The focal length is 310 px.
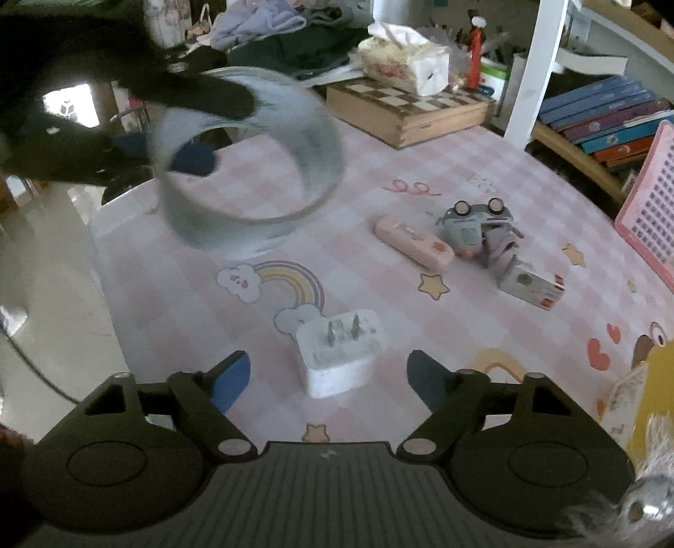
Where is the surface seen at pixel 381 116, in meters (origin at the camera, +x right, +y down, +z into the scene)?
(0.069, -0.207, 0.354)

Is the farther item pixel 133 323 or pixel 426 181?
pixel 426 181

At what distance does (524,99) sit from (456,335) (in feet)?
1.39

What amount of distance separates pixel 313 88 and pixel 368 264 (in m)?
0.34

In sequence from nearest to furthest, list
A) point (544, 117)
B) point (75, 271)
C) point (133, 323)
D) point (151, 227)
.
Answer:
1. point (133, 323)
2. point (151, 227)
3. point (544, 117)
4. point (75, 271)

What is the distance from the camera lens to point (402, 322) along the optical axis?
0.22m

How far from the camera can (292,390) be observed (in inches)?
7.26

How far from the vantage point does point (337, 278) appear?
0.24 metres

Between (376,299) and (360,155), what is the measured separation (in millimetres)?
203

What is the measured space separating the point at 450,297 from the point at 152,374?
0.23 meters

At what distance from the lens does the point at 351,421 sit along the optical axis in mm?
174

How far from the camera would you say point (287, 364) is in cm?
19.5

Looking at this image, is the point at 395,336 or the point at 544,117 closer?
the point at 395,336

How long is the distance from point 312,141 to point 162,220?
20.4cm

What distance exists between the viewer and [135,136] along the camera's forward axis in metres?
0.13

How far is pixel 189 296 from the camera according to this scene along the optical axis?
0.22 metres

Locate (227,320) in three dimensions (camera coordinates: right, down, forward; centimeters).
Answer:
(-6.9, 2.7, 21.2)

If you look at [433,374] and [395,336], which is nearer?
[433,374]

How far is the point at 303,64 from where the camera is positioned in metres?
0.42

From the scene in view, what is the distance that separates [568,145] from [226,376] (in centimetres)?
60.0

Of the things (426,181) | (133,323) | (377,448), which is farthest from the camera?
(426,181)

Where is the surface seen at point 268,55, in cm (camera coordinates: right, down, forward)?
(-9.9, -38.5, 42.9)

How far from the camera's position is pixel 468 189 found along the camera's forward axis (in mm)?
324
